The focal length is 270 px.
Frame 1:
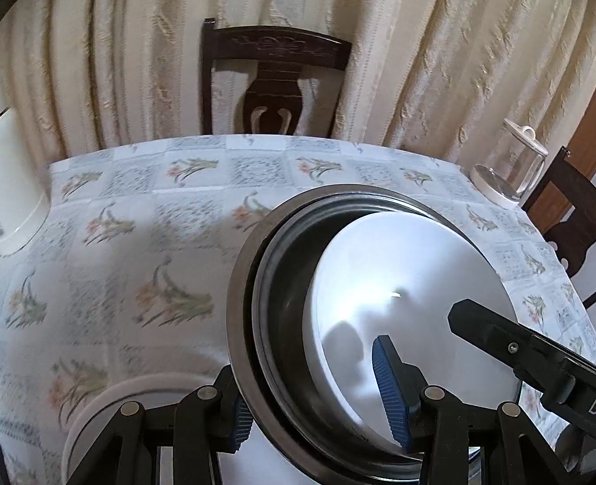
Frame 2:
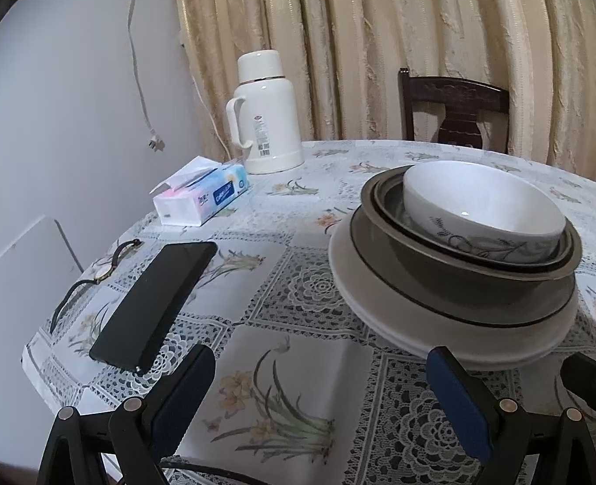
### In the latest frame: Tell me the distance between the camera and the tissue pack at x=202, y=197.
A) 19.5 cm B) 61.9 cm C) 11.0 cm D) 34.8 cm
D

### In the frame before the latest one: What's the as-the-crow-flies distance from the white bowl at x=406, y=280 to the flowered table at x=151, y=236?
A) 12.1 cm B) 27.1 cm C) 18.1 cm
B

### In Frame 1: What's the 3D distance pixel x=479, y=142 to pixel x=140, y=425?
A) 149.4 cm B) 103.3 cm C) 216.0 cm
B

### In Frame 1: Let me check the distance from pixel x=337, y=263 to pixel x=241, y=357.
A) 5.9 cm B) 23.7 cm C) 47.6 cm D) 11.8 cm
A

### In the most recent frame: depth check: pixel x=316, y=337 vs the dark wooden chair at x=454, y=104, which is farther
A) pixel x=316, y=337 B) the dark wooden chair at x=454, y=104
B

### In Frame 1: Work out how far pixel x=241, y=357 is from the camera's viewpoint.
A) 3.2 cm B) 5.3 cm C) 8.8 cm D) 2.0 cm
C

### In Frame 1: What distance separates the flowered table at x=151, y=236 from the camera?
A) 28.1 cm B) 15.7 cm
A

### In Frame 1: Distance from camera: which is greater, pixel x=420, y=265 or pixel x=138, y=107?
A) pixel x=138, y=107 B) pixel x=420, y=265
A

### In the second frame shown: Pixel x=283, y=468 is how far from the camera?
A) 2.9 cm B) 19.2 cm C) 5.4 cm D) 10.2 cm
D

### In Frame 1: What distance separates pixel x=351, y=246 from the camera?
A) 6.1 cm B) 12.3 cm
B

